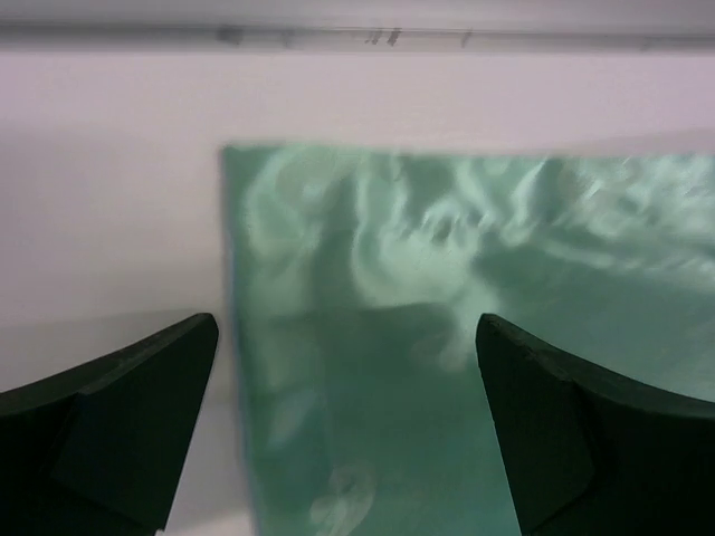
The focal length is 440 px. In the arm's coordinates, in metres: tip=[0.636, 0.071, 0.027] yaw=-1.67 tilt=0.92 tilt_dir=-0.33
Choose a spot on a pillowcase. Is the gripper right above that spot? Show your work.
Pillowcase: pixel (447, 369)
Spot straight below the gripper: (334, 318)
Offset right in the picture: about 0.045 m
Offset up in the picture: about -0.021 m
Picture right, in the arm's axes = (cos(yaw), sin(yaw)) = (cos(-1.67), sin(-1.67)) = (-0.099, -0.995)
Picture up, in the arm's axes = (-sin(yaw), cos(yaw)) = (0.995, -0.099)
Move = offset right * picture right + offset up * picture up = 0.045 * (-0.099, -0.995) + (-0.021) * (0.995, -0.099) = (-0.025, -0.043) m
Goal = tip + move = (0.636, 0.071) + (-0.025, -0.043) = (0.611, 0.028) m
Distance to move = sqrt((-0.025)^2 + (-0.043)^2) = 0.050 m
Lined up (within 0.02 m)? 0.050 >= 0.02, so no
